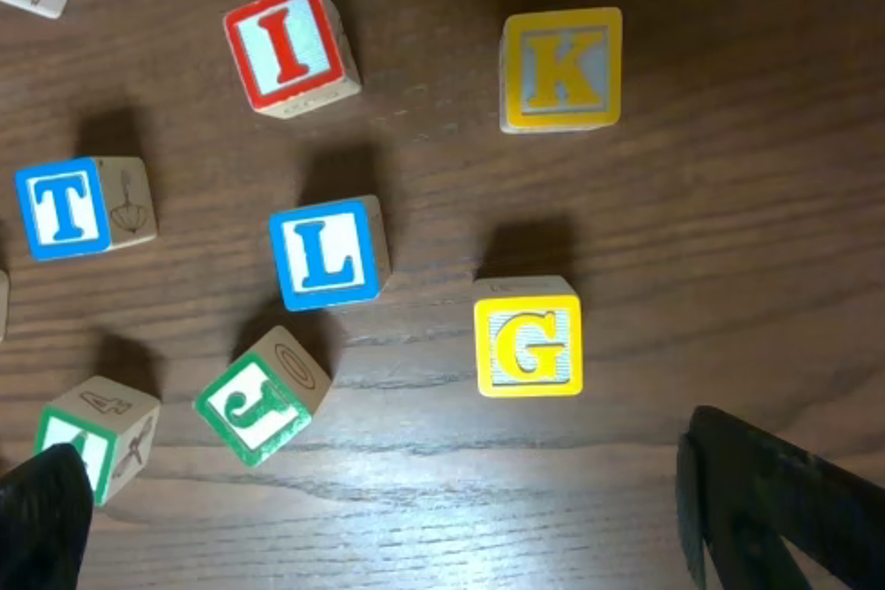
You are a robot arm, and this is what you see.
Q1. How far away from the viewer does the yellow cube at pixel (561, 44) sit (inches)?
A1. Depth: 6.2 inches.

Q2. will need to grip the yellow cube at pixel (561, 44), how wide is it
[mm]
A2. 31 millimeters, roughly.

